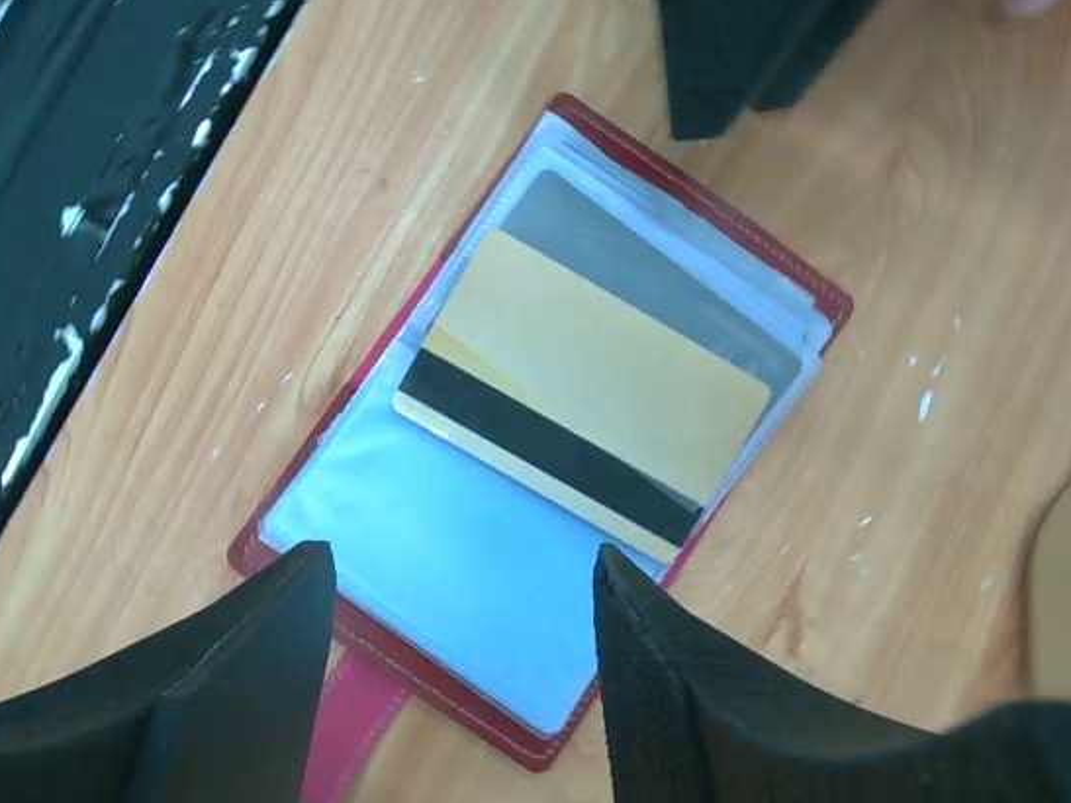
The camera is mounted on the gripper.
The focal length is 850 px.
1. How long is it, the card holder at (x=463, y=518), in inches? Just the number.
6
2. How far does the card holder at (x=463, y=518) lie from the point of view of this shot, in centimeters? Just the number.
22
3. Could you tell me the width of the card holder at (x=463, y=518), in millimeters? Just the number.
99
